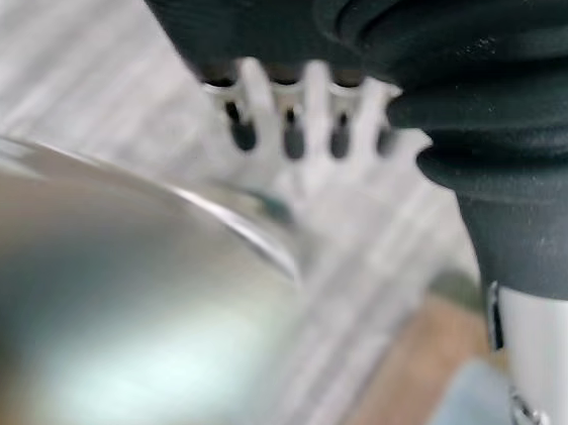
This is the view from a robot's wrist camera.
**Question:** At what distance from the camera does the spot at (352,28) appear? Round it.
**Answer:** about 7 cm

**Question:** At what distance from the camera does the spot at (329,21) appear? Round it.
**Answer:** about 7 cm

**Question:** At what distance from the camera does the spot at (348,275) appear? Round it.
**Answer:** about 59 cm

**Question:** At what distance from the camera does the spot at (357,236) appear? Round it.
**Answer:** about 60 cm

